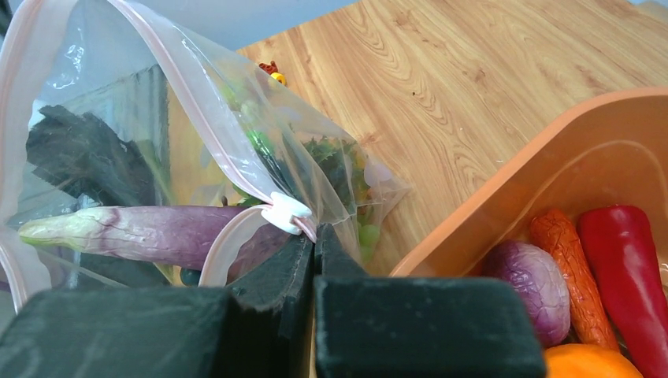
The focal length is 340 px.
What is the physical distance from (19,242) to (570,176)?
0.34 meters

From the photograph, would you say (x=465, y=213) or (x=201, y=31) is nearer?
(x=465, y=213)

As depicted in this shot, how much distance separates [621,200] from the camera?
0.877ft

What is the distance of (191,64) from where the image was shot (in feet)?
0.42

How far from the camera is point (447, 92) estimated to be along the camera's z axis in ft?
1.51

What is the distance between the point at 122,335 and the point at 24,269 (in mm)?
173

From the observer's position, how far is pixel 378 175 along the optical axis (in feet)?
1.31

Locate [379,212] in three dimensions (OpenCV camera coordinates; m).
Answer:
(0.054, 0.028, 0.378)

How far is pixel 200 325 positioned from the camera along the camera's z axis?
0.03m

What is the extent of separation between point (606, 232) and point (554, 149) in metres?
0.10

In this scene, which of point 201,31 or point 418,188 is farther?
point 201,31

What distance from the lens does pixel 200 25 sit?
24.79 inches

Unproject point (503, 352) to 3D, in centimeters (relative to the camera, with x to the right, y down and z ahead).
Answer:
(1.6, 1.5, 3.0)

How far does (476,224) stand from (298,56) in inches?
18.52

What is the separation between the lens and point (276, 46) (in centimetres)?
60.9

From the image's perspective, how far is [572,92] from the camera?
41.6cm

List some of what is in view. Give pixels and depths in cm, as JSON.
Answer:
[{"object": "purple eggplant", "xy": [141, 232], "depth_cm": 16.9}, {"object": "red pepper", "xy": [631, 260], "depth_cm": 24.6}, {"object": "purple onion", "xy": [536, 287], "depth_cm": 22.4}]

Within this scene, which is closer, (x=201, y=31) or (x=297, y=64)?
(x=297, y=64)
